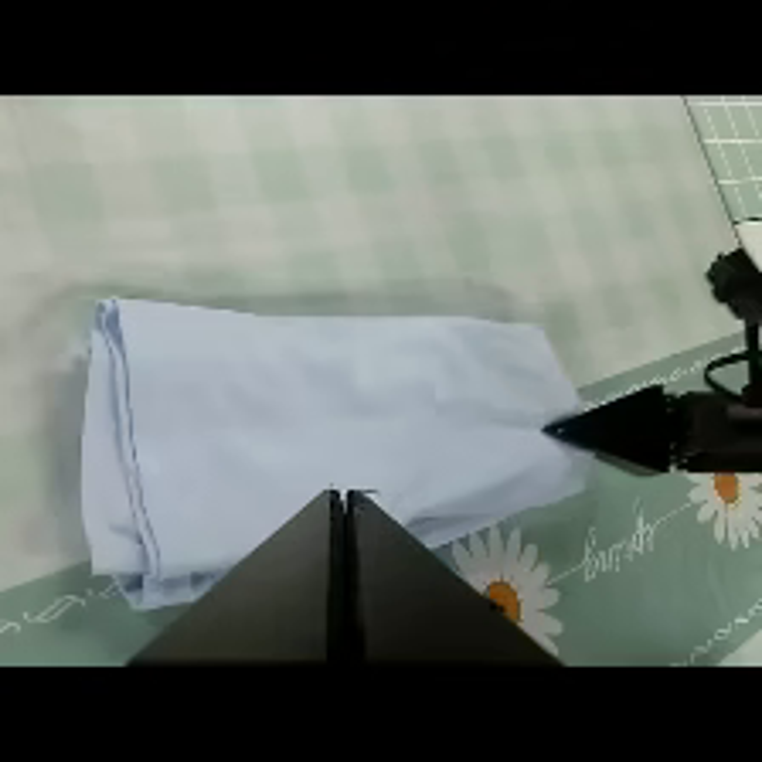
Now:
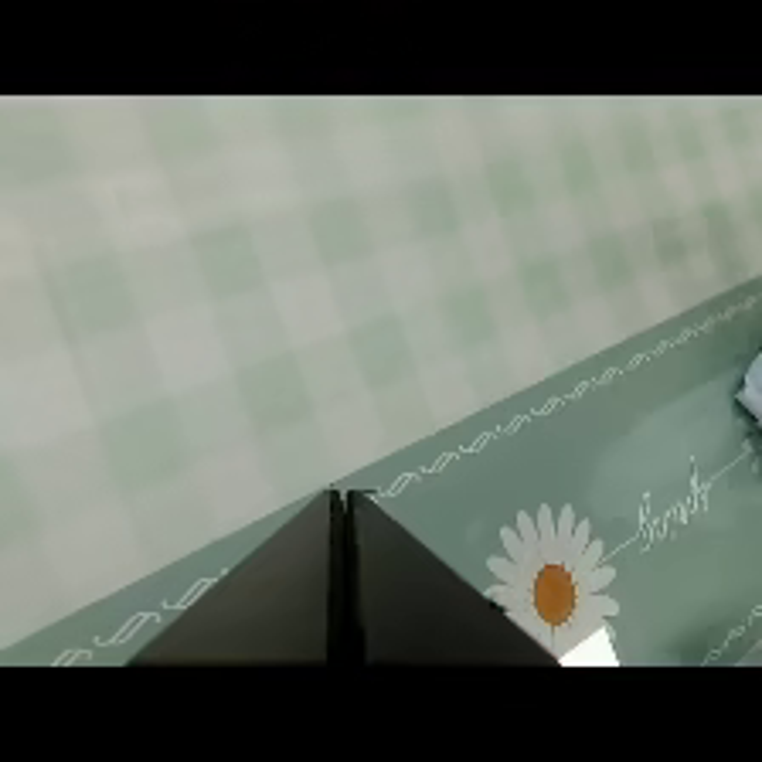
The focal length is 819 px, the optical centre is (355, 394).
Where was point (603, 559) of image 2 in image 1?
[549, 582]
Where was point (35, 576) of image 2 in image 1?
[39, 532]
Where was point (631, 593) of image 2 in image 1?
[574, 616]
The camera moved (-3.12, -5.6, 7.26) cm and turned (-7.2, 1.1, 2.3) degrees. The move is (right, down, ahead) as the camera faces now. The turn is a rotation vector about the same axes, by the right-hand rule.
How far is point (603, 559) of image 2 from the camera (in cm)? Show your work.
Same point in image 1: (549, 582)
Lens distortion: small
With the camera's turn undone = (549, 582) rotated by (7.2, -1.1, -2.3) degrees = (534, 468)
Disparity in y = 468 - 559 = -91 px
Pixels from centre = 468 - 394 = 74 px
Depth = (focal length * move down - pixels from centre * move ahead) / disparity = (819 * (-5.6) - 74 * 7.26) / (-91) = (-4586.4 - 537.24) / (-91) = -5123.64 / (-91) = 56.3 cm
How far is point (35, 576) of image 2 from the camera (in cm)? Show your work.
Same point in image 1: (39, 532)
Lens distortion: small
With the camera's turn undone = (39, 532) rotated by (7.2, -1.1, -2.3) degrees = (29, 441)
Disparity in y = 441 - 576 = -135 px
Pixels from centre = 441 - 394 = 47 px
Depth = (focal length * move down - pixels from centre * move ahead) / disparity = (819 * (-5.6) - 47 * 7.26) / (-135) = (-4586.4 - 341.22) / (-135) = -4927.62 / (-135) = 36.5 cm
